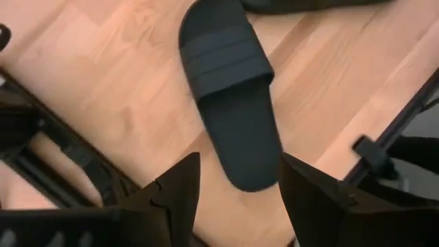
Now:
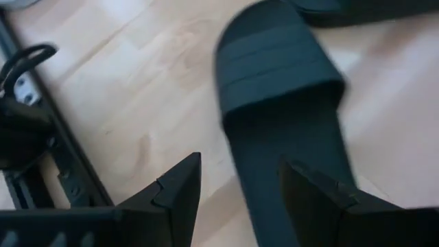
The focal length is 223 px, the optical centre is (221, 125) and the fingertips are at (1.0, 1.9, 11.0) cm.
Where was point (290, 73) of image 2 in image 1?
[240, 69]
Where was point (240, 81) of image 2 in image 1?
[206, 73]
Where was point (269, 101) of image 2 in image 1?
[228, 88]
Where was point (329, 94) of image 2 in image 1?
[264, 78]
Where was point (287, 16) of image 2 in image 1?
[234, 14]
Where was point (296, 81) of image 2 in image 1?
[244, 75]
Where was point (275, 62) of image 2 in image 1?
[229, 59]
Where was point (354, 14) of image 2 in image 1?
[278, 8]
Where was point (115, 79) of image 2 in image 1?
[81, 57]
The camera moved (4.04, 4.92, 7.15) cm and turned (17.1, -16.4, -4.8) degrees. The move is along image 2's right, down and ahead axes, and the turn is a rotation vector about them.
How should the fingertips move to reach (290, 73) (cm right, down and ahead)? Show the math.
Same point in image 1: (240, 69)
Lens distortion: small
Without the rotation = (240, 69) rotated by (-17.1, 16.4, 4.8) degrees = (309, 140)
Disparity in y = 140 − 73 = 67 px
Pixels from centre = 140 − 125 = 15 px
Depth = (focal length × move down − pixels from centre × move ahead) ÷ disparity = (223 × 4.92 − 15 × 7.15) ÷ 67 = (1097.16 − 107.25) ÷ 67 = 989.91 ÷ 67 = 14.8 cm
Right of the camera = (x − centre x) × depth ÷ focal length = (290 − 221) × 14.8 ÷ 223 = 4.6 cm
Down from the camera = (y − centre y) × depth ÷ focal length = (73 − 125) × 14.8 ÷ 223 = -3.5 cm
Offset = (right, down, depth) − fingertips = (4.6, -3.5, 14.8) − (1.0, 1.9, 11.0) = (3.6, -5.4, 3.8) cm
If I closed now, would that point be between the fingertips? no
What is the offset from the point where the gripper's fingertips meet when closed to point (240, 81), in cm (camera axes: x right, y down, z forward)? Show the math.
Same point in image 1: (206, 73)
Lens distortion: small
Without the rotation = (206, 73) rotated by (-17.1, 16.4, 4.8) degrees = (272, 142)
Disparity in y = 142 − 81 = 61 px
Pixels from centre = 142 − 125 = 17 px
Depth = (focal length × move down − pixels from centre × move ahead) ÷ disparity = (223 × 4.92 − 17 × 7.15) ÷ 61 = (1097.16 − 121.55) ÷ 61 = 975.61 ÷ 61 = 16.0 cm
Right of the camera = (x − centre x) × depth ÷ focal length = (240 − 221) × 16.0 ÷ 223 = 1.4 cm
Down from the camera = (y − centre y) × depth ÷ focal length = (81 − 125) × 16.0 ÷ 223 = -3.2 cm
Offset = (right, down, depth) − fingertips = (1.4, -3.2, 16.0) − (1.0, 1.9, 11.0) = (0.4, -5.1, 5.0) cm
If I closed now, would that point be between the fingertips? no
